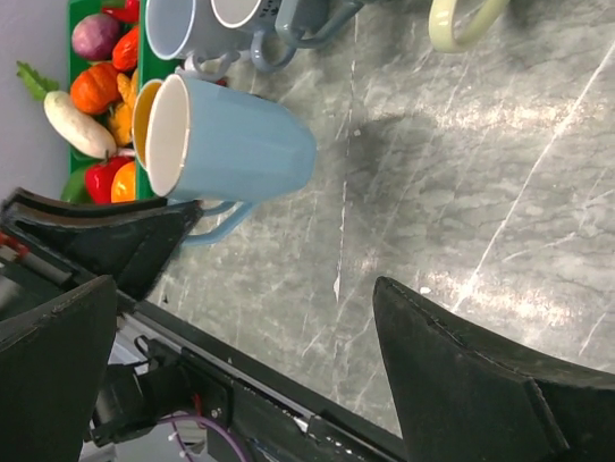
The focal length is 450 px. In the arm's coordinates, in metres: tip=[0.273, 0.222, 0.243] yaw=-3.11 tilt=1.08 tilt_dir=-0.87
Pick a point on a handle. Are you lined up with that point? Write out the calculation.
Handle: pixel (445, 41)
Going straight down, the gripper lands at: (515, 236)
Gap right in the picture ≈ -0.014 m
Gap up in the picture ≈ 0.115 m
Picture right, in the arm's axes = (cos(yaw), sin(yaw)) = (cos(-3.11), sin(-3.11)) = (-1.000, -0.032)
Picture up, in the arm's axes = (-sin(yaw), cos(yaw)) = (0.032, -1.000)
Move = gap right · picture right + gap up · picture up = -0.014 · (-1.000, -0.032) + 0.115 · (0.032, -1.000) = (0.018, -0.115) m
Target = tip + move = (0.273, 0.222) + (0.018, -0.115) = (0.291, 0.107) m
Length of the move = √(0.018² + (-0.115)²) = 0.116 m
Lined up (within 0.02 m)? 0.116 ≥ 0.02, so no
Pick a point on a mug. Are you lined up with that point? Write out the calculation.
Mug: pixel (225, 144)
Going straight down, the gripper lands at: (515, 236)
Gap right in the picture ≈ -0.117 m
Gap up in the picture ≈ 0.059 m
Picture right, in the arm's axes = (cos(yaw), sin(yaw)) = (cos(-3.11), sin(-3.11)) = (-1.000, -0.032)
Picture up, in the arm's axes = (-sin(yaw), cos(yaw)) = (0.032, -1.000)
Move = gap right · picture right + gap up · picture up = -0.117 · (-1.000, -0.032) + 0.059 · (0.032, -1.000) = (0.119, -0.055) m
Target = tip + move = (0.273, 0.222) + (0.119, -0.055) = (0.392, 0.167) m
Length of the move = √(0.119² + (-0.055)²) = 0.131 m
Lined up (within 0.02 m)? 0.131 ≥ 0.02, so no
